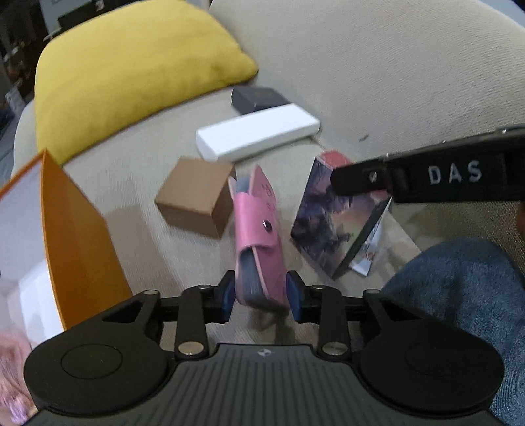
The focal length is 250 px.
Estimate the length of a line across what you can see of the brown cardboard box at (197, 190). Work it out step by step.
Actual span ~ 6.5 cm
Endpoints: (186, 230), (206, 160)
Span in pixels = sqrt((206 - 186)**2 + (230 - 160)**2) = 73 px
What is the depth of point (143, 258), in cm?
20.9
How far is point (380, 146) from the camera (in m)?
0.233
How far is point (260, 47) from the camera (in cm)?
32.4
